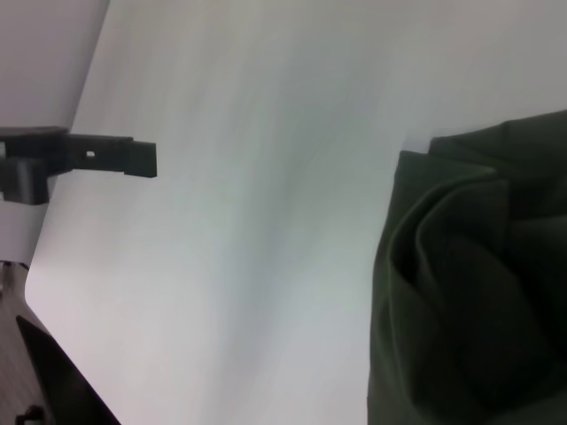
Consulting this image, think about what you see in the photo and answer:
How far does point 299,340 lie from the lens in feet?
1.259

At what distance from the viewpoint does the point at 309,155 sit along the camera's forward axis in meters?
0.410

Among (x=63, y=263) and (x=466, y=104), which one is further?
(x=63, y=263)

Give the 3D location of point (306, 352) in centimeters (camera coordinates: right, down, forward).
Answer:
(1.2, 9.7, 37.8)

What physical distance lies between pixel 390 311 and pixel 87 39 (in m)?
0.639

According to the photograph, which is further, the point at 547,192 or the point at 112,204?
the point at 112,204

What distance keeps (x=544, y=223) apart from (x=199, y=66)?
38.4cm

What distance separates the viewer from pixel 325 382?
36.1 centimetres

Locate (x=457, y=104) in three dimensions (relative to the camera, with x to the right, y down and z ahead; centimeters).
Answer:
(10.3, -6.7, 32.9)

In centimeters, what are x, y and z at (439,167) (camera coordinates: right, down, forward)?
(8.7, -2.7, 30.9)

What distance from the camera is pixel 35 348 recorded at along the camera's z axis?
757 mm

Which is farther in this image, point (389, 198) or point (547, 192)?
point (389, 198)

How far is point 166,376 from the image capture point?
0.491 meters

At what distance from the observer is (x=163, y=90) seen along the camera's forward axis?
59.2 centimetres

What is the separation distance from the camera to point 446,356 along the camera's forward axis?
268mm

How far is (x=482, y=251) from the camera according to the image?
0.273 metres

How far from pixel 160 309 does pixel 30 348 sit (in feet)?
1.129

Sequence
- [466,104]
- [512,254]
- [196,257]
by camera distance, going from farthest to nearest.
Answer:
[196,257] → [466,104] → [512,254]

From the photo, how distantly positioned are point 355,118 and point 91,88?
47.8 cm

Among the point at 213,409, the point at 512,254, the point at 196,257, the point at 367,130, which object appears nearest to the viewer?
the point at 512,254

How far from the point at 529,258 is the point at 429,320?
5.9 cm

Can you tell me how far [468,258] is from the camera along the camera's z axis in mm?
274

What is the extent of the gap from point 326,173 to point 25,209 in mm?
537
